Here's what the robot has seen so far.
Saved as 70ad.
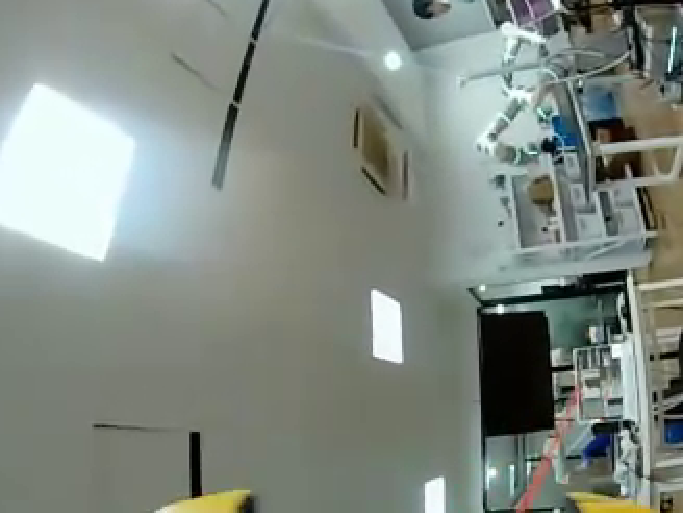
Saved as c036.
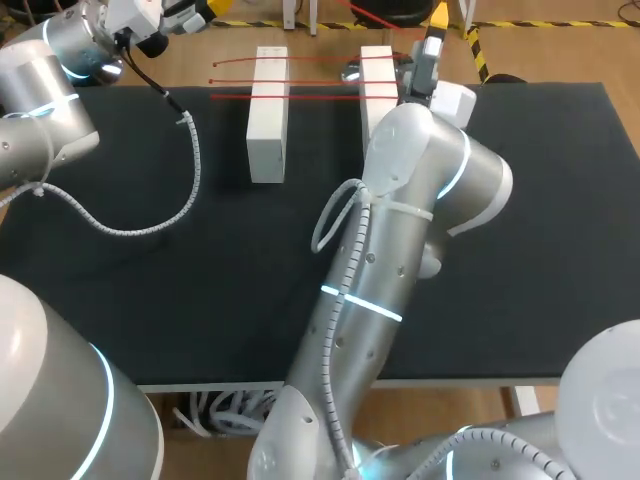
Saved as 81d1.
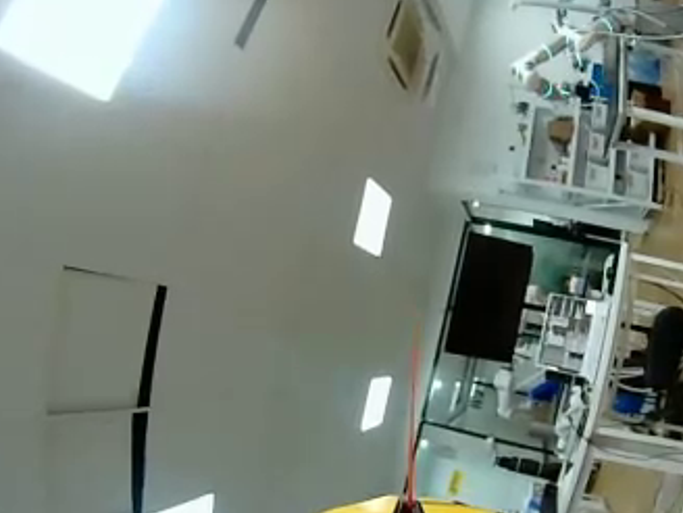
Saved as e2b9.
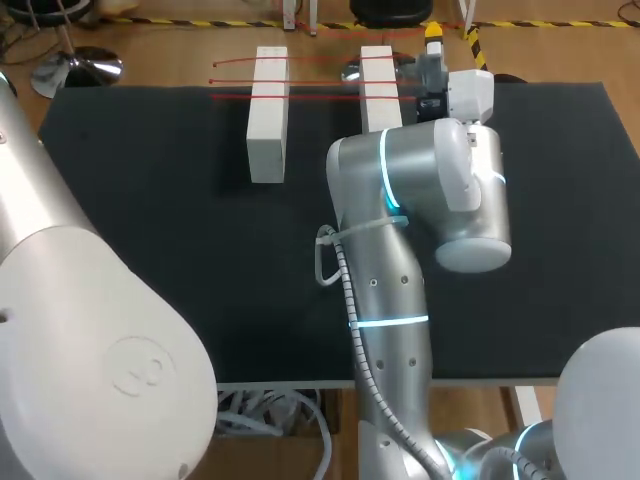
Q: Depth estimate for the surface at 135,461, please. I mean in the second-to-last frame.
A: That's 1.85 m.
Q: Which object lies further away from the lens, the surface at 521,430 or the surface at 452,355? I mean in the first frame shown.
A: Farther: the surface at 452,355
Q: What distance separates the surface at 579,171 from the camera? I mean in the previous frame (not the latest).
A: It's roughly 3.92 m from the lens.
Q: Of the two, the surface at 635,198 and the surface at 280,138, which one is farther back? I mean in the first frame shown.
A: It's the surface at 635,198.
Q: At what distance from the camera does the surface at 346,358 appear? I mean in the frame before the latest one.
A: Looks like 3.88 m.
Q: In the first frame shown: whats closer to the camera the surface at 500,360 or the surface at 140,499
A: That would be the surface at 140,499.
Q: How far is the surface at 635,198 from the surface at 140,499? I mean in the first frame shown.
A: roughly 4.71 m
